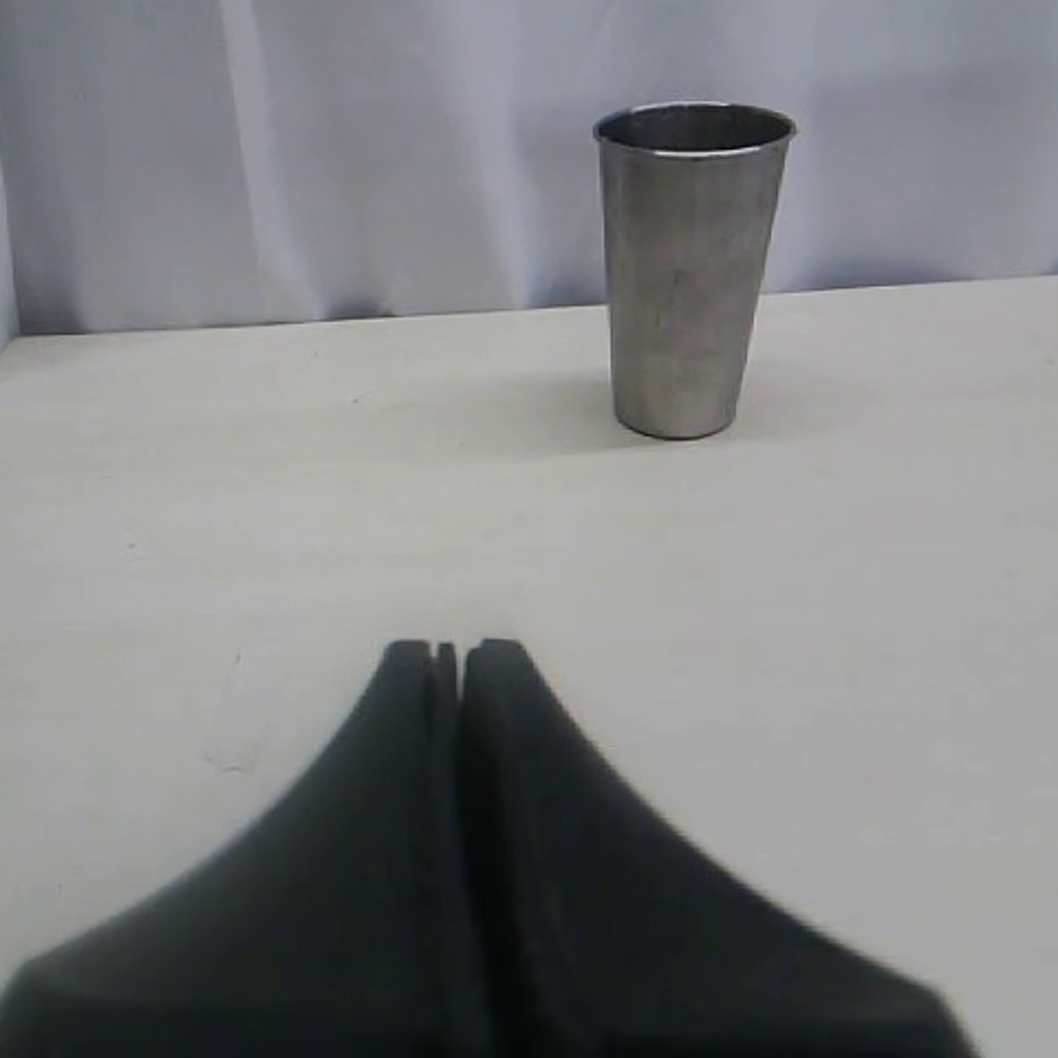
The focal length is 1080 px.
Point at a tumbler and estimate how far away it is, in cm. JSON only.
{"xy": [693, 265], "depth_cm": 48.2}
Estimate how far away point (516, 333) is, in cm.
65.5
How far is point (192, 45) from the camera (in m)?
0.594
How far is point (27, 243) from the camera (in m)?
0.657
